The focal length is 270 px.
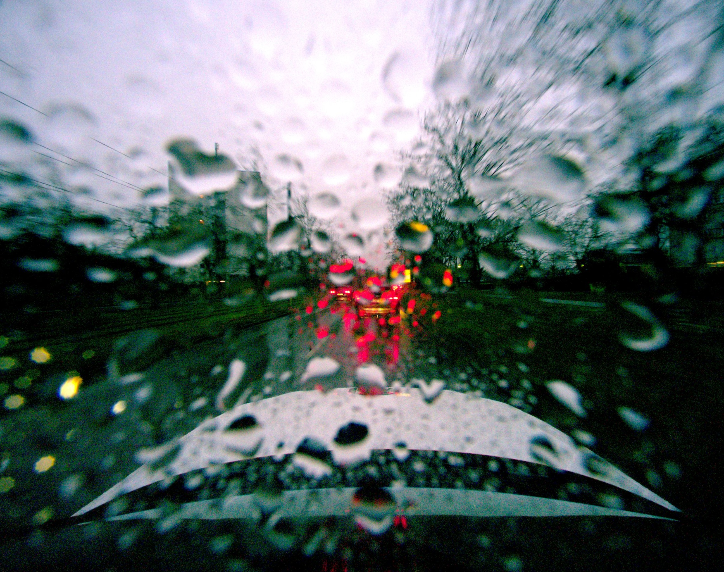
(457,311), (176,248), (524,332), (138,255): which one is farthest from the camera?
(176,248)

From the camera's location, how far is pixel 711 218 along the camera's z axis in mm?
20667

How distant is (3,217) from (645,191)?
130ft

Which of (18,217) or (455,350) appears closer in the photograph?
(455,350)

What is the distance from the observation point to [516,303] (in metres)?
16.9

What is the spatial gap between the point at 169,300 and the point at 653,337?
38272 mm

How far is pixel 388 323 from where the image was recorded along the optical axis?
1023 centimetres

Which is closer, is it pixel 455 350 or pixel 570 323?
pixel 455 350

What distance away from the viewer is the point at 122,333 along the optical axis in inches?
344

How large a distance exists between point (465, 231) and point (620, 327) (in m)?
11.4

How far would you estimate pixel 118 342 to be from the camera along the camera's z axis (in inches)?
271

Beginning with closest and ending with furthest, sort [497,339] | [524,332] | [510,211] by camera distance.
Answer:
[497,339]
[524,332]
[510,211]

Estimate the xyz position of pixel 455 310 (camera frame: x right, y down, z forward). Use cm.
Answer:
(471, 135, 1443)

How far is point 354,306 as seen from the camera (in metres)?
10.2

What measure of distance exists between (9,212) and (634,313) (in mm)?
38873

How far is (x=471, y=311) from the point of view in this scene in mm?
13342

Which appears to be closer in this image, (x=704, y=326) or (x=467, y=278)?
(x=704, y=326)

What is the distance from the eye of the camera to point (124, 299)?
91.6 feet

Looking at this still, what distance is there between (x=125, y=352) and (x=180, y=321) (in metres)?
6.81

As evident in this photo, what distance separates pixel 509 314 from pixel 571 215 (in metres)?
23.2

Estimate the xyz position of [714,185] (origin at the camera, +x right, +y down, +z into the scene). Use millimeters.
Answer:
(6265, -1766, 4886)

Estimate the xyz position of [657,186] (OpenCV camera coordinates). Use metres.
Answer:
(5.82, -1.94, 5.43)

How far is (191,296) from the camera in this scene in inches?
1460
